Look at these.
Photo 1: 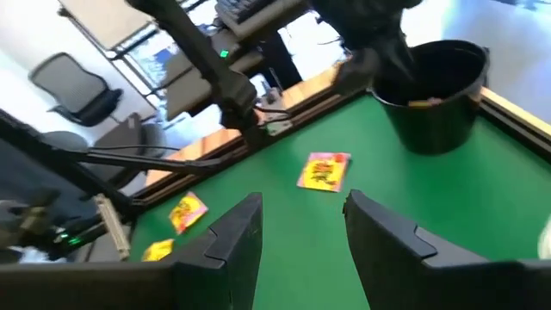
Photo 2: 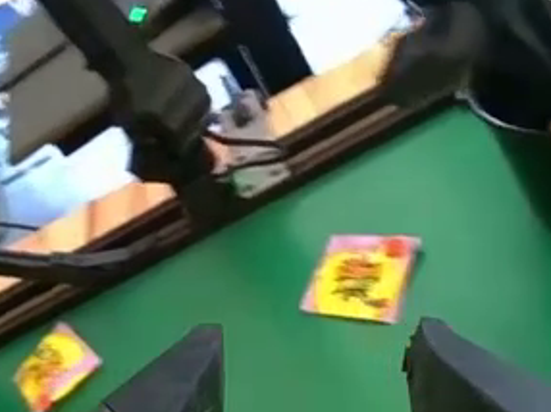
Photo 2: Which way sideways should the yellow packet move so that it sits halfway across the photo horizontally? Right
